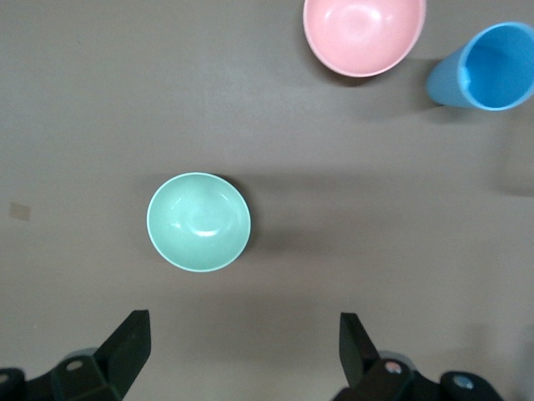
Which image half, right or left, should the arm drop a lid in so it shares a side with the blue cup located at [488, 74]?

right

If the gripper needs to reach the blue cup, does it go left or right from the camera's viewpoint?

right

